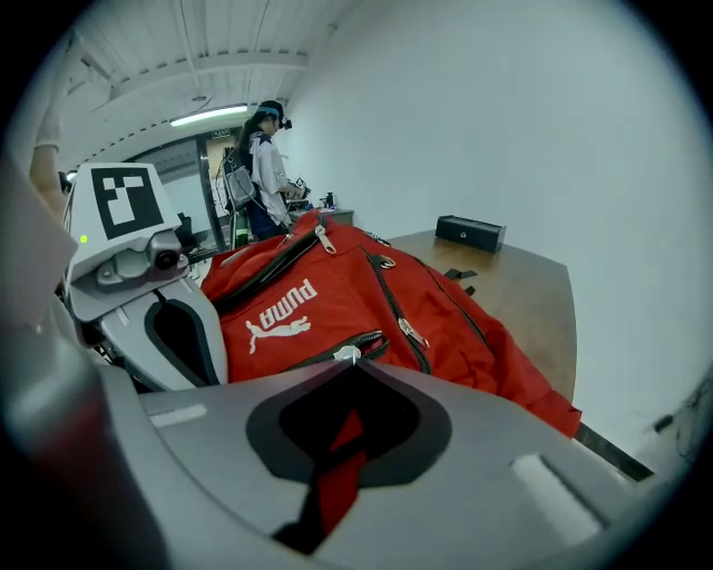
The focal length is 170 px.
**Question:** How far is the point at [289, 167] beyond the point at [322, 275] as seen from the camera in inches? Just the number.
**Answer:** 90.9

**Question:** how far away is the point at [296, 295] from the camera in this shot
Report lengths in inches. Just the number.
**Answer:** 6.5

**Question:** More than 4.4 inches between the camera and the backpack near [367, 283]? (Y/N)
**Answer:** Y

